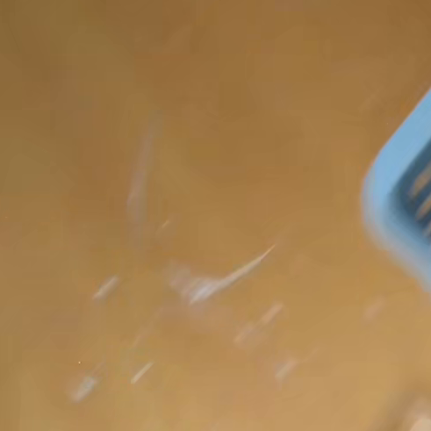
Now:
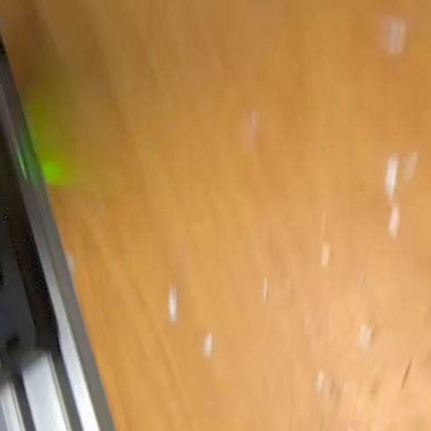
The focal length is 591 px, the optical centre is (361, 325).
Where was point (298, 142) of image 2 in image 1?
out of view
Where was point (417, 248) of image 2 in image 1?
out of view
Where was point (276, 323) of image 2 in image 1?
out of view
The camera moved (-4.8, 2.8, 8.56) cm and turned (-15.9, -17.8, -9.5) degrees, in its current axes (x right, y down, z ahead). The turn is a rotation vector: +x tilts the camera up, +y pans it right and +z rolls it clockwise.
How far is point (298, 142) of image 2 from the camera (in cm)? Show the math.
Match in image 1: out of view, so can't triangulate
Estimated depth ≈ 22.3 cm
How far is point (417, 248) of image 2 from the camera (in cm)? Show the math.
Match in image 1: out of view, so can't triangulate
Estimated depth ≈ 20.0 cm
